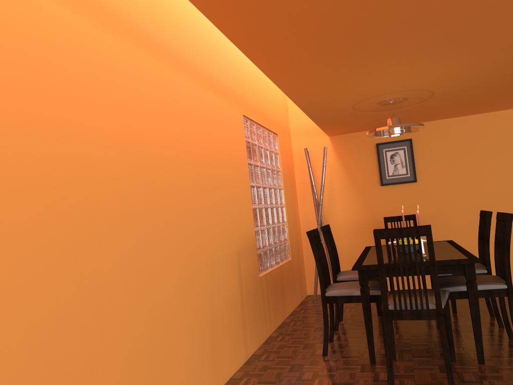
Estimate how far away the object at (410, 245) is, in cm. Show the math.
Edge pixels: (381, 244), (426, 252)
Actual size ≈ 31.3 cm
Size in pixels = √((426 − 381)² + (252 − 244)²) = 46 px
Focal length ≈ 440 px
Distance from the camera = focal length × actual size / size in pixels = 440 × 31.3 / 46 = 299.4 cm
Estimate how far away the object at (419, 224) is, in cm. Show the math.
Edge pixels: (417, 205), (426, 257)
Actual size ≈ 33.0 cm
Size in pixels = √((426 − 417)² + (257 − 205)²) = 53 px
Distance from the camera = focal length × actual size / size in pixels = 440 × 33.0 / 53 = 274.0 cm
